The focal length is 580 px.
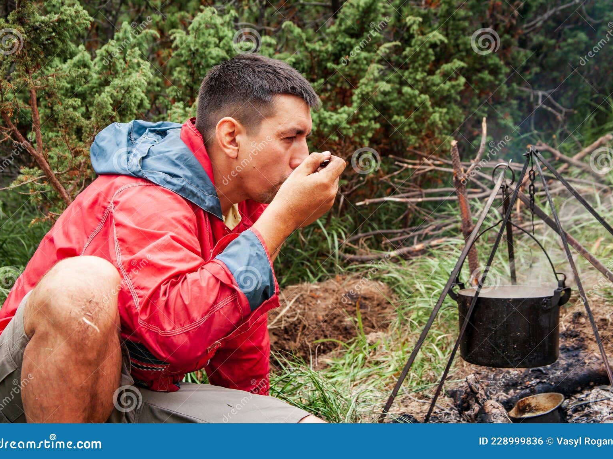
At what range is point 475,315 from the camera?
244 cm

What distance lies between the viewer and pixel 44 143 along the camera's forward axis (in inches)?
121

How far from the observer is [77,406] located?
160 centimetres

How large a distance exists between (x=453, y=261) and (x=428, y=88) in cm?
152

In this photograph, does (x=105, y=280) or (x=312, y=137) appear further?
(x=312, y=137)

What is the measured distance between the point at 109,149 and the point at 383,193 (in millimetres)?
3048

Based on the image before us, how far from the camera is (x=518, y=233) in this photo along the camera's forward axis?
13.9ft

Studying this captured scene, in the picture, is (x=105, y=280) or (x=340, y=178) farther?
(x=340, y=178)

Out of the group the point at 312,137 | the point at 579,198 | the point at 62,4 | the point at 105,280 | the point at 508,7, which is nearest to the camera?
the point at 105,280

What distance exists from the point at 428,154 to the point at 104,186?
10.5ft

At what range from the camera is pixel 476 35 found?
480cm

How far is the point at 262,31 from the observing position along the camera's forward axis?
470cm

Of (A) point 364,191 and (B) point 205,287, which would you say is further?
(A) point 364,191

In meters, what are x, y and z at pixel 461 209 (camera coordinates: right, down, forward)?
(0.82, -0.11, 3.07)

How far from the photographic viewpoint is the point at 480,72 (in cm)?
494

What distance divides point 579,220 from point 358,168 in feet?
5.39

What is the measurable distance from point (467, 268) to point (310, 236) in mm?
1098

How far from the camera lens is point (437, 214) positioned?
14.8 feet

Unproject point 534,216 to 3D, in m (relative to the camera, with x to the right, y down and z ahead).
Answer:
(1.75, -0.10, 4.46)

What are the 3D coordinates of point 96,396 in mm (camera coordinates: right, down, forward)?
(-591, 470, 1639)

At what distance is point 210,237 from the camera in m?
2.04

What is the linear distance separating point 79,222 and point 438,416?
1.72 m

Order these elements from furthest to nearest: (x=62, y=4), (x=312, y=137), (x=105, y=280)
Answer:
(x=312, y=137) > (x=62, y=4) > (x=105, y=280)
